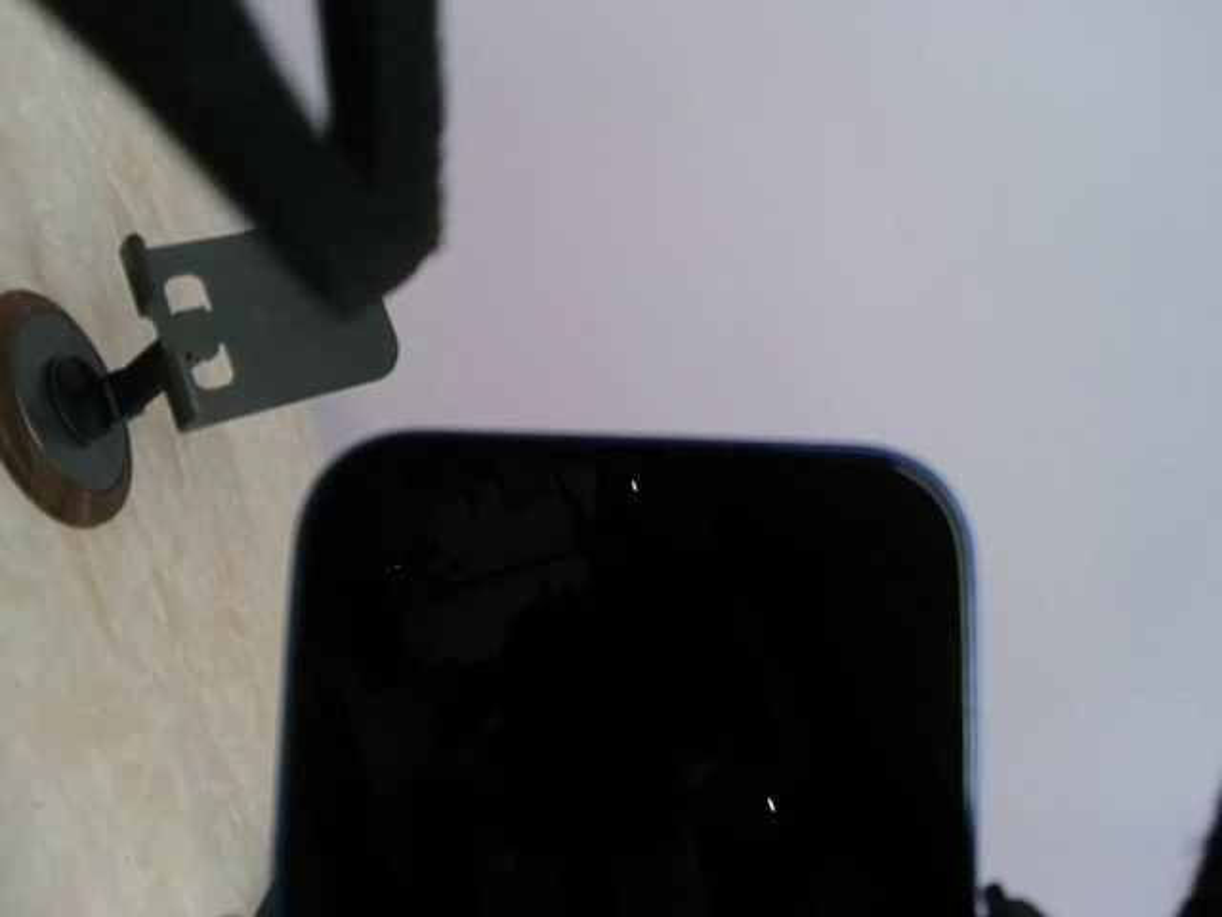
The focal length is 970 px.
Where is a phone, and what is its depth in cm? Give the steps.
Location: (604, 677)
Edge pixels: (287, 675), (970, 675)
Size in pixels = 970 − 287 = 683 px
Actual size ≈ 6.8 cm
Depth = focal length × actual size ÷ size in pixels = 970 × 6.8 ÷ 683 = 9.7 cm
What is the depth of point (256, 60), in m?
0.079
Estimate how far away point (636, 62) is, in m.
0.677
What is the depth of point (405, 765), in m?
0.091
